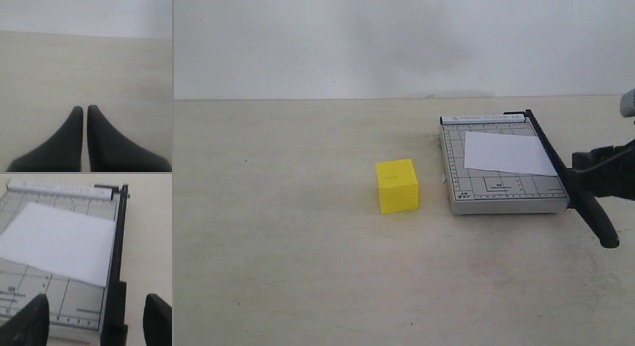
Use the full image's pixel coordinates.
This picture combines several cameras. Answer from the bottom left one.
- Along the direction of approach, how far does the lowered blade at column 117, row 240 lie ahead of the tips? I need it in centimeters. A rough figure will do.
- Something like 16 cm.
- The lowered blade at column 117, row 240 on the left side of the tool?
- nope
